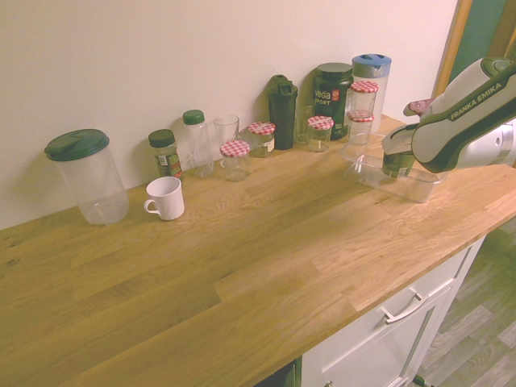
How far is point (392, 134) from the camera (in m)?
0.69
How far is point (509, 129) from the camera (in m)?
0.50
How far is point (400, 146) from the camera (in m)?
0.69
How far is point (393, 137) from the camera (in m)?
0.68
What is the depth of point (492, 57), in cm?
52.1
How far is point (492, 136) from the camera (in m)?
0.50
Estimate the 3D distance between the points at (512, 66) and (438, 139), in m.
0.14
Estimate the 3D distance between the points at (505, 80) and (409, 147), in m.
0.31
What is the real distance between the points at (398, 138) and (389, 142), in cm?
2.7
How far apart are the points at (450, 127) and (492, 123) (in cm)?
6.1
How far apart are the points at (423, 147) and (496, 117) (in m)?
0.12
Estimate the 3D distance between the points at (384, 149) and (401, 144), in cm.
4.3
